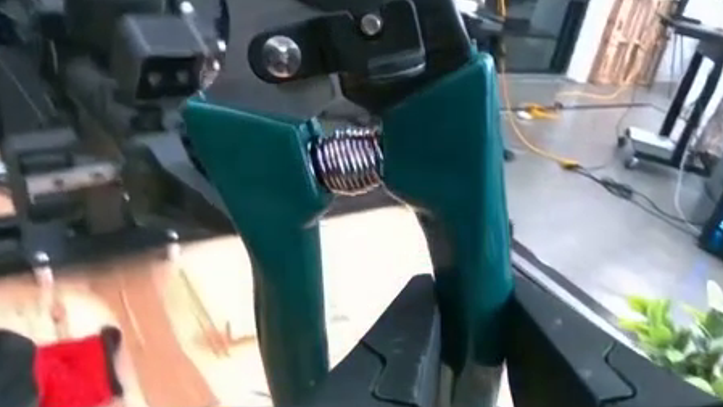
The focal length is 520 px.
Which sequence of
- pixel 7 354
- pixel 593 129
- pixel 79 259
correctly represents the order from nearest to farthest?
pixel 7 354 < pixel 79 259 < pixel 593 129

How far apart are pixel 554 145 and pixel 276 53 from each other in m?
4.031

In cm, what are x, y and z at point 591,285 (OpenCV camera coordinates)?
(104.7, 37.4, 225.2)

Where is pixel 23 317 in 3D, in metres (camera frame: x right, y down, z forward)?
(-0.276, 0.094, 0.463)

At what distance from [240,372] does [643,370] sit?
41.2 centimetres

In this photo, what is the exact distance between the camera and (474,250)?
0.291ft

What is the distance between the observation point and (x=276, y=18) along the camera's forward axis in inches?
3.50

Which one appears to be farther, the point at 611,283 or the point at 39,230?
the point at 611,283

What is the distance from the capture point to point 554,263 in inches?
93.81

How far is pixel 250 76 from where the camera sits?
93 mm

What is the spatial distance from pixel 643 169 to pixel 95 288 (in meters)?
3.933

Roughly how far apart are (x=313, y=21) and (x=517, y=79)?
5304 millimetres

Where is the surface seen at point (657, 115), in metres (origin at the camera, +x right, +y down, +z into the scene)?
(2.647, -0.794, 4.361)

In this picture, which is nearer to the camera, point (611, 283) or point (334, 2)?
point (334, 2)

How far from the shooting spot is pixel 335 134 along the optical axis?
0.095 meters

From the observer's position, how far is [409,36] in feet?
0.272

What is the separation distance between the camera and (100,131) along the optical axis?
1.239ft

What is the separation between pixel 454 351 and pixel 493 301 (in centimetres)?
1.2

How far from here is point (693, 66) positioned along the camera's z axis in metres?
3.433

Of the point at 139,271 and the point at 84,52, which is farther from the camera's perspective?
the point at 139,271

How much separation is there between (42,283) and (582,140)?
413.1 cm

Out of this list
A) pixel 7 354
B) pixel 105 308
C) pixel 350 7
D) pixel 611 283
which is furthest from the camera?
pixel 611 283

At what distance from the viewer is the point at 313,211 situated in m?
0.098
